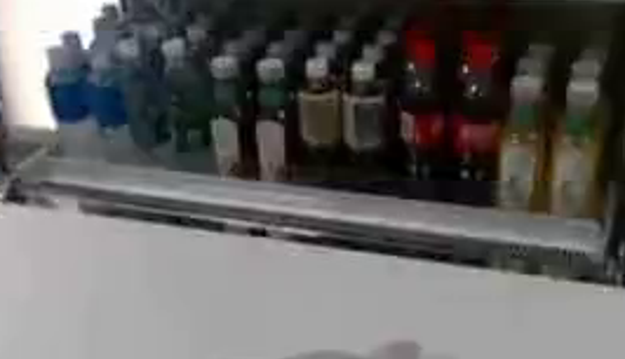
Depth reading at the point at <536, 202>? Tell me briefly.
That's 106.1 cm.
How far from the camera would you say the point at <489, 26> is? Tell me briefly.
About 111.3 cm.
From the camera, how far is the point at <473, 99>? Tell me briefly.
The depth is 103.8 cm.
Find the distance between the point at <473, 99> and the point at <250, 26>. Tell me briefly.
About 41.0 cm.
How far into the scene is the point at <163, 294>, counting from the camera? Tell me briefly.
It's roughly 29.3 cm from the lens.
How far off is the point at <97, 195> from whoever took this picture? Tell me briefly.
Estimated at 120.7 cm.
